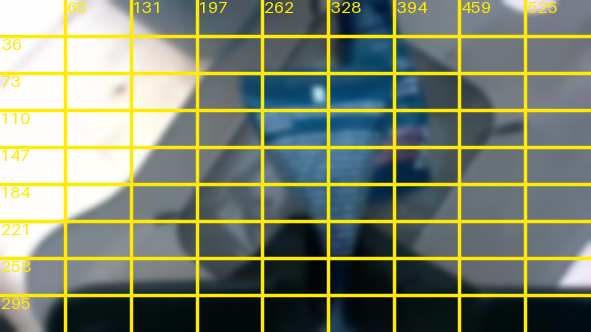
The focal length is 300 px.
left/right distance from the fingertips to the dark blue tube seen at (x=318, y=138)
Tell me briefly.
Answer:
0.5 centimeters left, more or less.
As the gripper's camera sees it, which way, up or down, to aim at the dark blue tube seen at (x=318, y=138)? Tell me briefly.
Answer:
Move up in the image.
